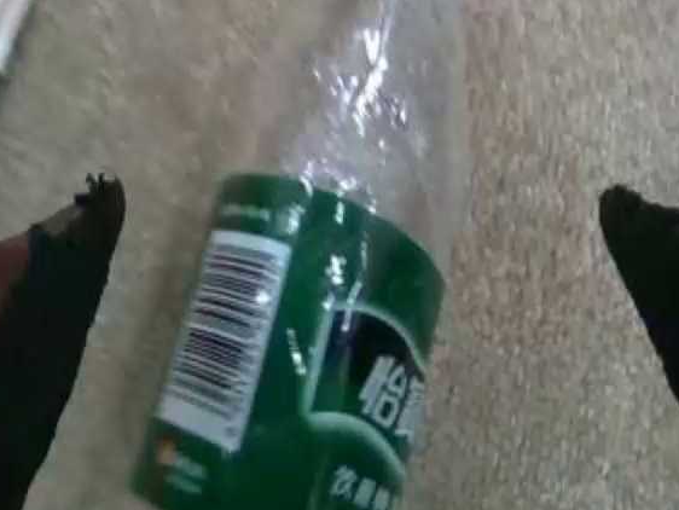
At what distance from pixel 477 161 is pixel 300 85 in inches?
3.03

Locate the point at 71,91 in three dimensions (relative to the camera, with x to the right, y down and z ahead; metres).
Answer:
(-0.080, -0.037, 0.171)

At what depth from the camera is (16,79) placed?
0.553ft

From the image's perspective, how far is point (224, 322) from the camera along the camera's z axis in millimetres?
119

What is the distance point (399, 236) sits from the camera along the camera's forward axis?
0.407 feet

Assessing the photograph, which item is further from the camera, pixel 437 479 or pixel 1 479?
pixel 437 479

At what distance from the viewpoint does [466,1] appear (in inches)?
7.70

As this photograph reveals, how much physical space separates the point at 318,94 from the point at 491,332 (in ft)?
0.279

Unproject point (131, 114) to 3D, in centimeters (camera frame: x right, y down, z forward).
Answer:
(-6.3, -3.2, 17.3)

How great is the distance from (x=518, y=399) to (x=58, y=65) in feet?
0.517

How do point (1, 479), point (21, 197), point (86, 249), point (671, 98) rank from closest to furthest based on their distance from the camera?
point (1, 479)
point (86, 249)
point (21, 197)
point (671, 98)

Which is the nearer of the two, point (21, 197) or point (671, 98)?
point (21, 197)

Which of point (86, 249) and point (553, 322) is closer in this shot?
point (86, 249)

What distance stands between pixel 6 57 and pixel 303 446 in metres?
0.129

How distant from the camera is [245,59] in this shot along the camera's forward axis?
0.591 ft

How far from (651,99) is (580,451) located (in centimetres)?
9.3

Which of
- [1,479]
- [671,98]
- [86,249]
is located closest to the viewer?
[1,479]

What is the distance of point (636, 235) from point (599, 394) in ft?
0.269

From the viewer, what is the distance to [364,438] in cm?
11.7

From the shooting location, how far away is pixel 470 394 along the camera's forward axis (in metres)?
0.179

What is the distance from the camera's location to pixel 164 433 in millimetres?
120

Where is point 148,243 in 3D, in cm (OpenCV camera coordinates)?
(-5.6, -0.3, 16.9)

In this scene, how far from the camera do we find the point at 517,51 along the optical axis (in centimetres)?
19.6
